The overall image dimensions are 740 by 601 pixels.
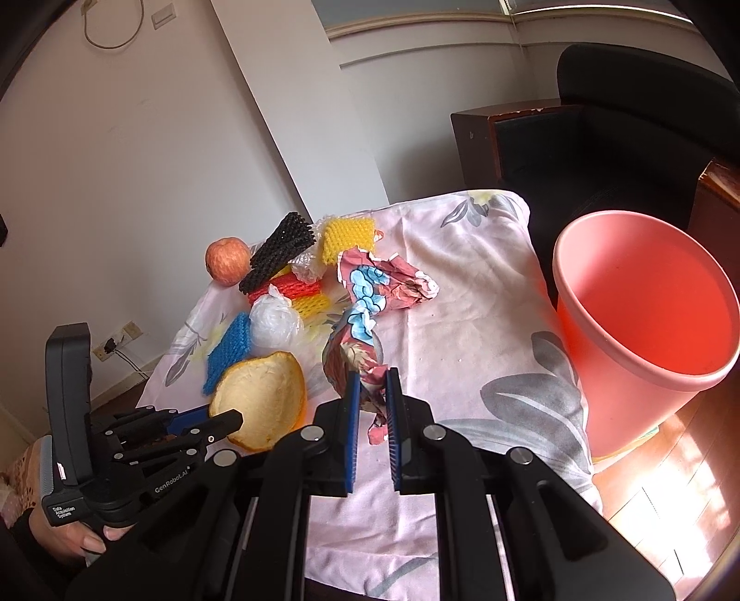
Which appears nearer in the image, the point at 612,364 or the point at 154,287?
the point at 612,364

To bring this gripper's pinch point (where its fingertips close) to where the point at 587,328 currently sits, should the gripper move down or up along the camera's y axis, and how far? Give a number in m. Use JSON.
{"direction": "up", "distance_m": 0.020}

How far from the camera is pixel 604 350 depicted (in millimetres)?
139

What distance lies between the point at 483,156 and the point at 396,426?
2.729ft

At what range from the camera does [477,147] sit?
69.2 centimetres

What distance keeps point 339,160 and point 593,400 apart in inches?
35.37

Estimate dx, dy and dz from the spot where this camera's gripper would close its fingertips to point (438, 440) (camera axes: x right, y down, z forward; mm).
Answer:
(18, 3, -54)

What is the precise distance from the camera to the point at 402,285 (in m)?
0.259

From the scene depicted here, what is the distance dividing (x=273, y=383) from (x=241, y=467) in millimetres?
178

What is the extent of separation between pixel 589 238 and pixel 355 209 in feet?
2.668

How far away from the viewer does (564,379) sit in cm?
16.2

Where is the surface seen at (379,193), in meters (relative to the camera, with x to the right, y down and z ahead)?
(0.029, -0.388, 0.936)

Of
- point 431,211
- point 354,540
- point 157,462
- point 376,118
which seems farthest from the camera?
point 376,118

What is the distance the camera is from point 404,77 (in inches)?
34.47

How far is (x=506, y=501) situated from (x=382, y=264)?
218mm

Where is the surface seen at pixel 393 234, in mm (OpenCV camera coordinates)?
(30, -97, 383)

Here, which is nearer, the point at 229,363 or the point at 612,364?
the point at 612,364

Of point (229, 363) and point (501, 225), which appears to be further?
point (501, 225)

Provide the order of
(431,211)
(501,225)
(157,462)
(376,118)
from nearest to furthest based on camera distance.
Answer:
1. (157,462)
2. (501,225)
3. (431,211)
4. (376,118)

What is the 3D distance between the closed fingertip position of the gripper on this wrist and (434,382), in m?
0.099

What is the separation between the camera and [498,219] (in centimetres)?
32.4

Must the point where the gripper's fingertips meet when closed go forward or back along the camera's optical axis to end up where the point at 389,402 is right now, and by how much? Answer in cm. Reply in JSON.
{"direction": "back", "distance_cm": 3.1}

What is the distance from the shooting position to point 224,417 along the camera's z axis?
185 mm

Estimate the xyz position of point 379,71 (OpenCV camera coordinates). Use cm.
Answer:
(3.3, -91.3, 83.8)

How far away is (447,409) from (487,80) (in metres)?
1.424

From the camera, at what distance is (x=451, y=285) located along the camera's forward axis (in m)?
0.283

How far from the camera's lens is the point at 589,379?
17.0cm
